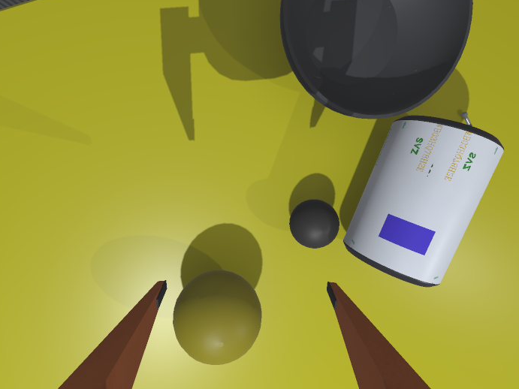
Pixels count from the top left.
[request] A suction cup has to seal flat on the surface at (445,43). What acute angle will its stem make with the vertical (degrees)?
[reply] 72 degrees
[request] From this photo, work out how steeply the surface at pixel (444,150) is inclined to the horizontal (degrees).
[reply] 34 degrees
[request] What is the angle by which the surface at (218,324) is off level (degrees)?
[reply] 23 degrees
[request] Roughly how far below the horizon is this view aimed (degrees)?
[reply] 74 degrees
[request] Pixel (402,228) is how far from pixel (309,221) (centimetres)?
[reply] 6.2 cm
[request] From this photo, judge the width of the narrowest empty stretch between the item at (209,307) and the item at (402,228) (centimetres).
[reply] 7.9 cm
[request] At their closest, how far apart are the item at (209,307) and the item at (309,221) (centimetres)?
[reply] 5.0 cm
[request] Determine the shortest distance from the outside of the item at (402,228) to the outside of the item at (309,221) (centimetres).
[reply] 0.8 cm
